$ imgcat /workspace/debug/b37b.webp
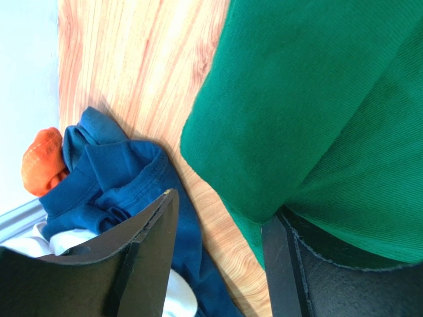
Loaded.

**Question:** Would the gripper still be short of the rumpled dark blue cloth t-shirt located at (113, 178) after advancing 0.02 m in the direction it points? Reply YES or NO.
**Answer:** YES

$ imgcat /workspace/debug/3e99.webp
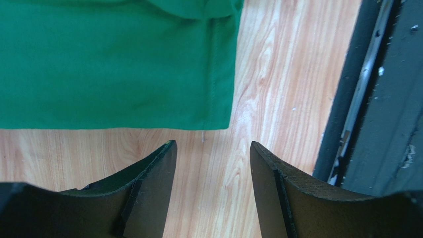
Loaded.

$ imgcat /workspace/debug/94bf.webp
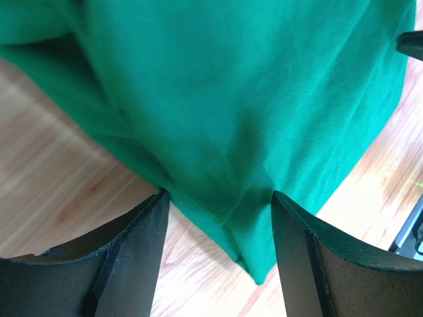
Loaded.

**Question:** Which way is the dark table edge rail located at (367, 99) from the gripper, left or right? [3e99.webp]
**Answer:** Relative to the end effector, the dark table edge rail located at (367, 99) falls on the right.

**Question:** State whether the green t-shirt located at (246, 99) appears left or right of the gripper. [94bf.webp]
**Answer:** Aligning the TCP with the green t-shirt located at (246, 99) requires a shift to the right.

